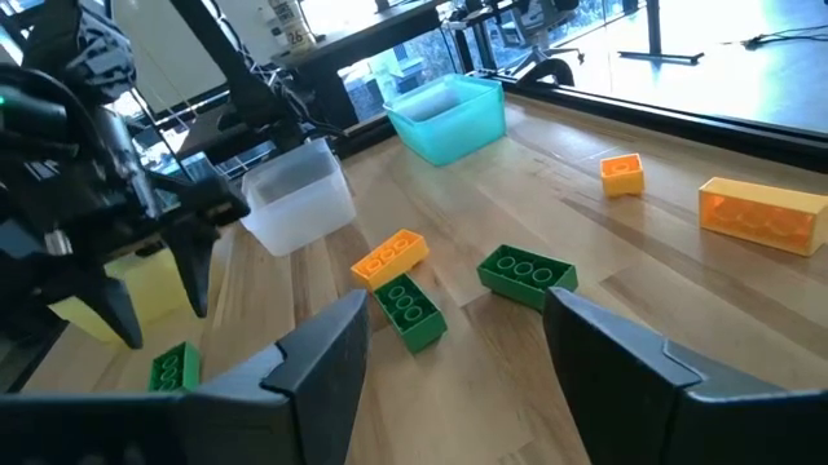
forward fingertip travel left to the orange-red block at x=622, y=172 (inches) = 10
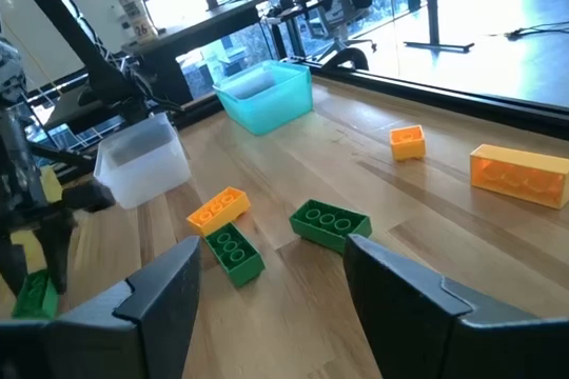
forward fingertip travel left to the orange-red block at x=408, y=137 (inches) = 10
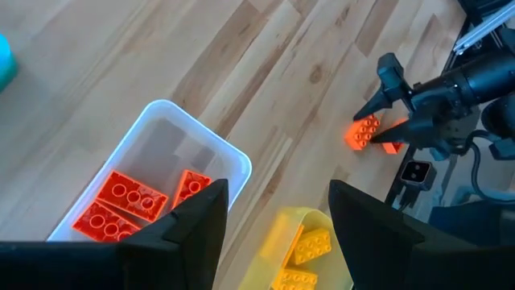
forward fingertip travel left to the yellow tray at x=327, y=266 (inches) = 9
